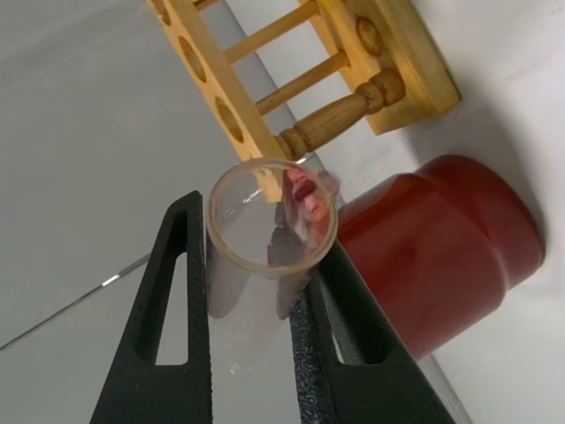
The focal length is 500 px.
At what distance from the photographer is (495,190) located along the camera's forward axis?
234 mm

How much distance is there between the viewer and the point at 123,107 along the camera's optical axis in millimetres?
403

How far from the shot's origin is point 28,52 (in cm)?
38.3

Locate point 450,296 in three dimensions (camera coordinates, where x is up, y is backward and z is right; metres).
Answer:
(-0.036, -0.227, 0.070)

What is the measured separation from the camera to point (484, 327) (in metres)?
0.350

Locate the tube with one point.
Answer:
(270,217)

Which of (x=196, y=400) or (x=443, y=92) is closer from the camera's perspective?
(x=196, y=400)

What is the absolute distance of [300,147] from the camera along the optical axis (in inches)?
8.76

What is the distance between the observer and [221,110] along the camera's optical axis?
22.7 centimetres

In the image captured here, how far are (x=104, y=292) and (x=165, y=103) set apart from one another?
0.167 metres

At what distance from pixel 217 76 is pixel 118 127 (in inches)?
8.98

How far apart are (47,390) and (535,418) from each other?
1.210 ft

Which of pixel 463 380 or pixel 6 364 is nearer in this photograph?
pixel 6 364

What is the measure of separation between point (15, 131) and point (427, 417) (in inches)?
15.81

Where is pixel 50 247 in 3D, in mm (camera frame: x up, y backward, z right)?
(-30, -393, -194)

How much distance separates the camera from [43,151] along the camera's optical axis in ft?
1.276

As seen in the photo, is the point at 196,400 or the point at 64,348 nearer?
the point at 196,400

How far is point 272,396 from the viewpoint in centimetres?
44.3
